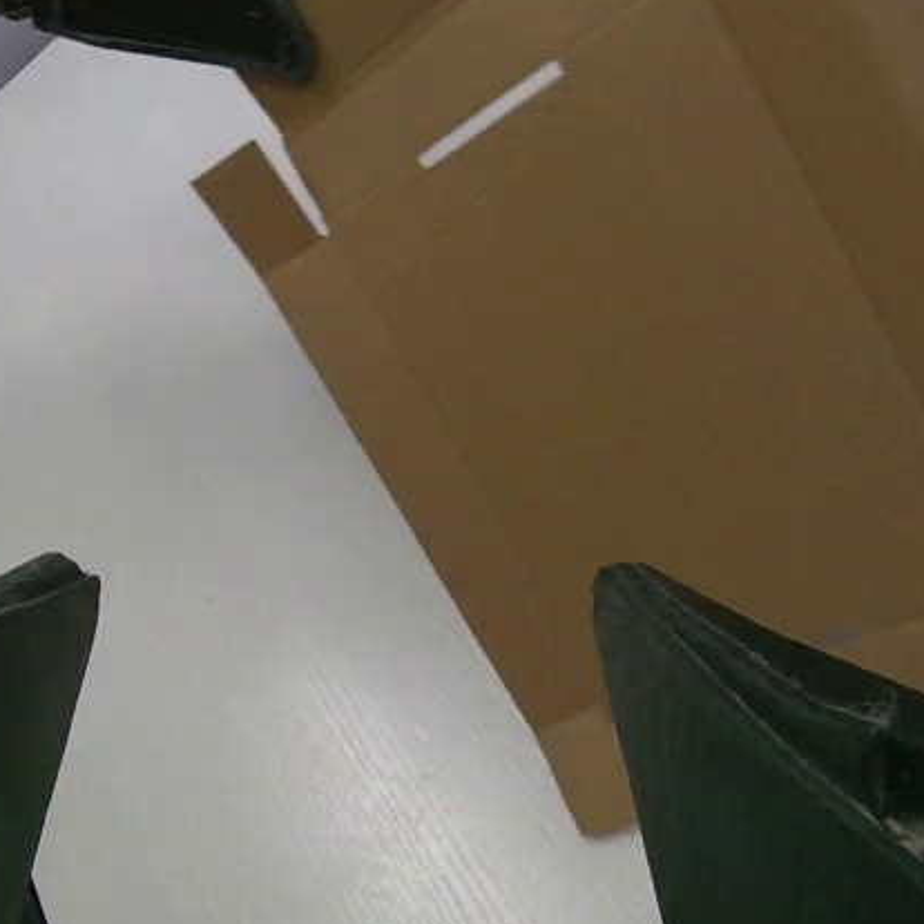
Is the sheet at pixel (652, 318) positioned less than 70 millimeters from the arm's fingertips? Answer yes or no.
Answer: no
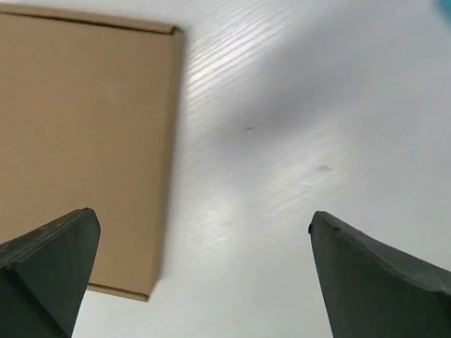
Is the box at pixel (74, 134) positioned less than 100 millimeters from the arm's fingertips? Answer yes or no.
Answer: no
